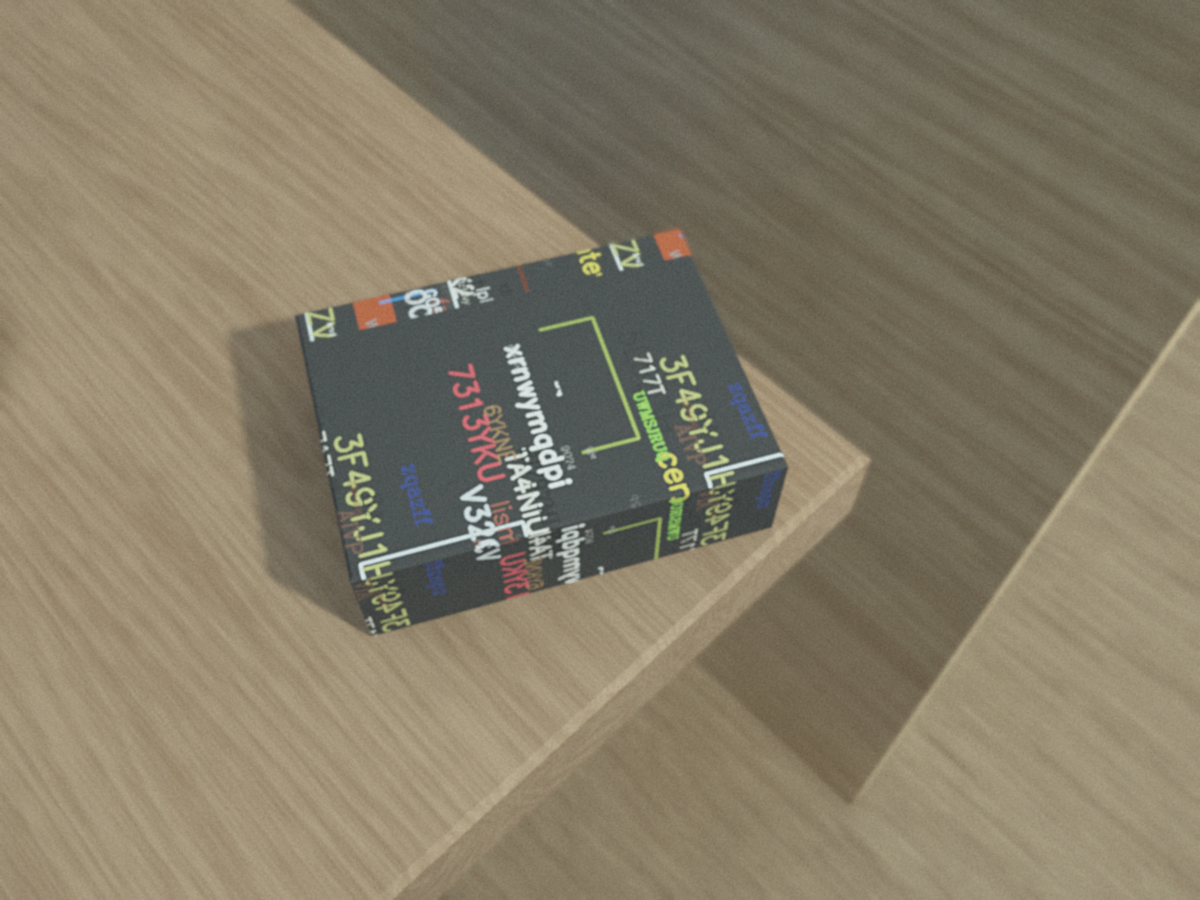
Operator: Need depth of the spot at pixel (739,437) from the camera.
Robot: 0.249 meters
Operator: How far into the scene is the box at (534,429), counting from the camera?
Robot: 0.250 meters
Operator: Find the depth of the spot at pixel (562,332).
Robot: 0.264 meters
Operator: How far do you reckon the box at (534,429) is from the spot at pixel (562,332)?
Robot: 0.027 meters
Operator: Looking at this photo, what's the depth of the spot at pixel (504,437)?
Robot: 0.249 meters
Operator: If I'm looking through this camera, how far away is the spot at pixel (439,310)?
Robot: 0.268 meters
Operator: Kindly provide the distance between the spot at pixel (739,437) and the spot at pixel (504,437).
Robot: 0.051 meters
